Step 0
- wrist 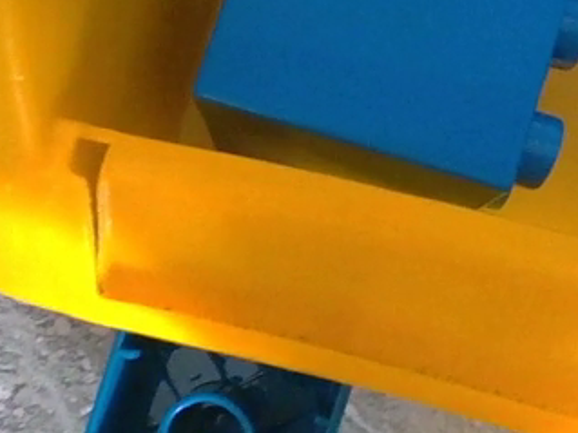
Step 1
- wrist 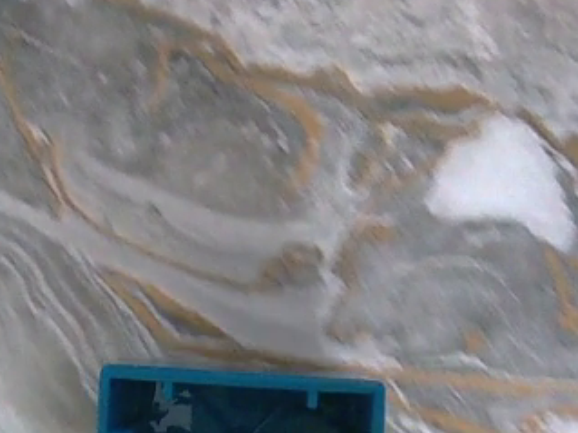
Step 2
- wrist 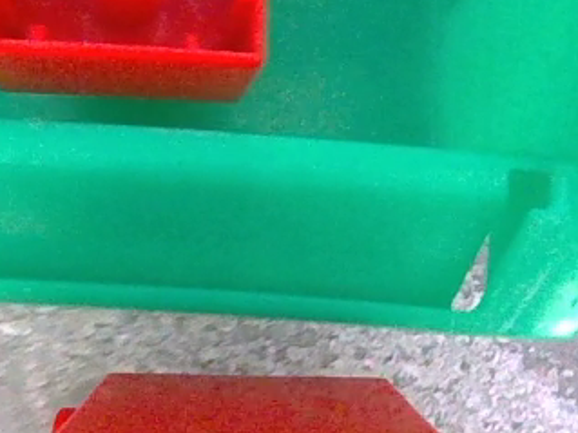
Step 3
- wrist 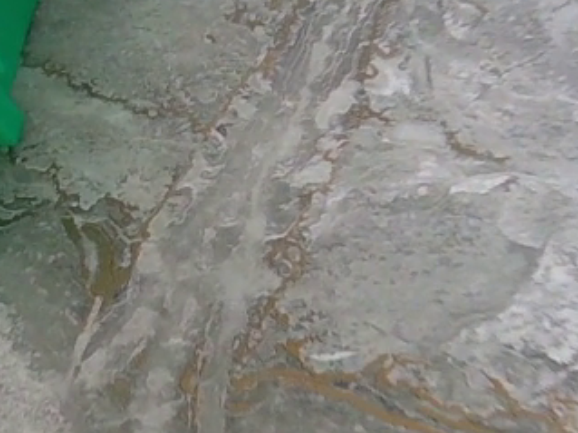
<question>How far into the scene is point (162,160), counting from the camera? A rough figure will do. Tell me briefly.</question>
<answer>Roughly 0.20 meters from the viewpoint.</answer>
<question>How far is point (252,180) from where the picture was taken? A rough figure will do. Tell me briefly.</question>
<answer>The depth is 0.19 meters.</answer>
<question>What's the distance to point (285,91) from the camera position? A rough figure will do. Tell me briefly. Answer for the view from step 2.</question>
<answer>Estimated at 0.12 meters.</answer>
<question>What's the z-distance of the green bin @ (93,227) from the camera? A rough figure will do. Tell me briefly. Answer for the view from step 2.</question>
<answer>Estimated at 0.08 meters.</answer>
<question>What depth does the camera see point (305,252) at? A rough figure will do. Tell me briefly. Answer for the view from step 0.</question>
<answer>Depth: 0.07 meters.</answer>
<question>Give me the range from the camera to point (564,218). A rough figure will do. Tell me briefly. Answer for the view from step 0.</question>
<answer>The depth is 0.11 meters.</answer>
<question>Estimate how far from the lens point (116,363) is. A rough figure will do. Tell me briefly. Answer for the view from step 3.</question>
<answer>Looks like 0.18 meters.</answer>
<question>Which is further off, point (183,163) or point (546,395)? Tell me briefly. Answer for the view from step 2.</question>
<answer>That's point (546,395).</answer>
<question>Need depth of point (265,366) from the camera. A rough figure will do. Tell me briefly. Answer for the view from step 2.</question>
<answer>0.12 meters.</answer>
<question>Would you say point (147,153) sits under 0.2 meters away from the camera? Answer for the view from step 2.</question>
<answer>Yes.</answer>
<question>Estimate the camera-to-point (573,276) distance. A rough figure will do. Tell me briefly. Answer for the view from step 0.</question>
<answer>Its depth is about 0.07 meters.</answer>
